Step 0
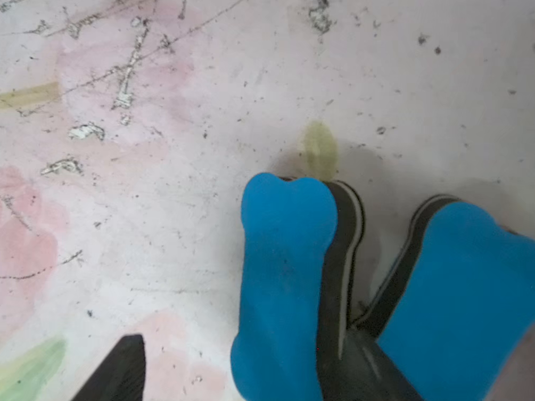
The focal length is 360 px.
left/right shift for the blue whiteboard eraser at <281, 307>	12 mm right
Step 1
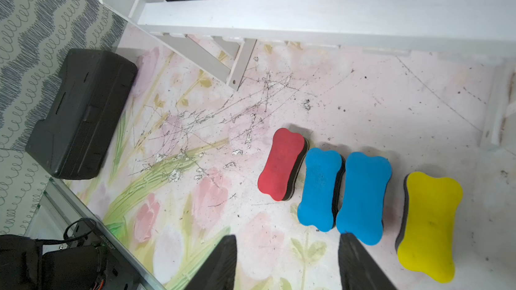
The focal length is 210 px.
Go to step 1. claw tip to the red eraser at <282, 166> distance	131 mm
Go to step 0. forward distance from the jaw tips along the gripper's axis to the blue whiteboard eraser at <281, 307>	18 mm
